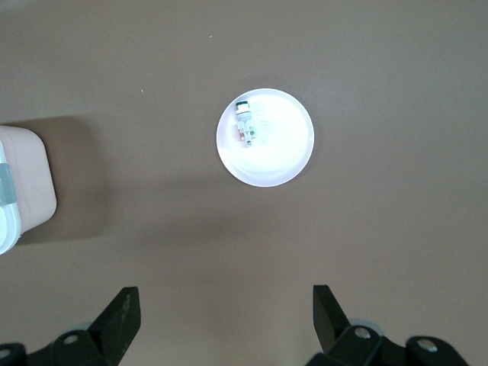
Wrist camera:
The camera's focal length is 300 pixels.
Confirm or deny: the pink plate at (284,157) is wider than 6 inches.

yes

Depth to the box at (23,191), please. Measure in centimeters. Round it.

51 centimeters

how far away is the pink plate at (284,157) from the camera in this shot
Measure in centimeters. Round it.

58 centimeters

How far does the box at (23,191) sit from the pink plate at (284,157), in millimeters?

475 millimeters

